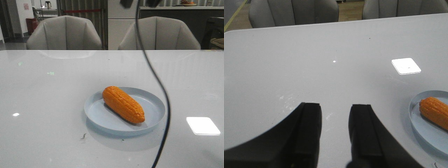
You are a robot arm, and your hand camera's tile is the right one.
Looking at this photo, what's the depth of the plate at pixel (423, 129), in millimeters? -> Approximately 391 millimeters.
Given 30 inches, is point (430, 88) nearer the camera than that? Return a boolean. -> True
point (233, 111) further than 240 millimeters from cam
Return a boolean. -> True
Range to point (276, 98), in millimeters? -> Approximately 476 millimeters.
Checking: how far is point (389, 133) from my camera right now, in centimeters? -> Approximately 8.6 centimeters.
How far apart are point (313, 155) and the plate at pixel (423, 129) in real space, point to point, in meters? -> Approximately 0.392 meters.
